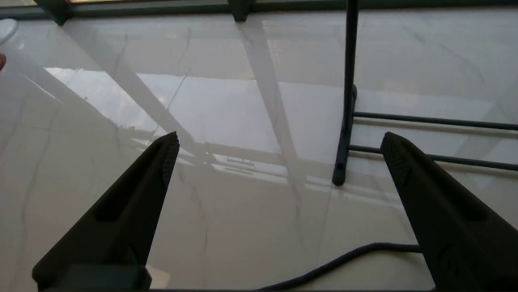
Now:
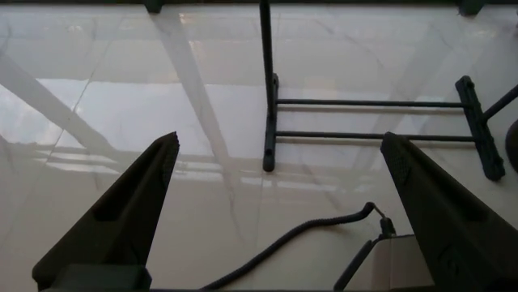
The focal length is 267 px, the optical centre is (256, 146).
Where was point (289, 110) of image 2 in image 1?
[365, 124]
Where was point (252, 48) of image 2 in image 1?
[332, 56]
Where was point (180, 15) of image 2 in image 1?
[264, 23]
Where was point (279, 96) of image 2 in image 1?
[356, 109]
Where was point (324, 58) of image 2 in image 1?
[411, 70]
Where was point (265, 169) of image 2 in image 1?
[334, 182]
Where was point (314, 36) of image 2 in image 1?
[401, 45]
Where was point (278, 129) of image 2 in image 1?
[351, 143]
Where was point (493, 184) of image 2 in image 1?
out of view
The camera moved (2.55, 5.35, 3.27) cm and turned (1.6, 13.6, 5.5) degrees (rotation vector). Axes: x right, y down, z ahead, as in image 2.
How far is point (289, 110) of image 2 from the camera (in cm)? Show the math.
Same point in image 1: (365, 124)
Lens distortion: small
Corrected for the turn = (365, 124) rotated by (-1.6, -13.6, -5.5) degrees = (294, 126)
Disparity in y = 126 - 110 = 16 px
Pixels from centre = 126 - 146 = -20 px
Depth = (focal length * move down - pixels from centre * move ahead) / disparity = (267 * 5.35 - (-20) * 3.27) / 16 = (1428.45 - (-65.4)) / 16 = 1493.85 / 16 = 93.4 cm
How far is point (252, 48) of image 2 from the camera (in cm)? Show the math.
Same point in image 1: (332, 56)
Lens distortion: small
Corrected for the turn = (332, 56) rotated by (-1.6, -13.6, -5.5) degrees = (258, 64)
Disparity in y = 64 - 48 = 16 px
Pixels from centre = 64 - 146 = -82 px
Depth = (focal length * move down - pixels from centre * move ahead) / disparity = (267 * 5.35 - (-82) * 3.27) / 16 = (1428.45 - (-268.14)) / 16 = 1696.59 / 16 = 106.0 cm
